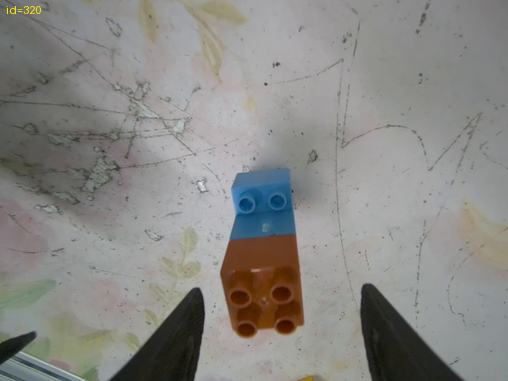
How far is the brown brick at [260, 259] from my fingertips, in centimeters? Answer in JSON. {"estimate_cm": 1.8}
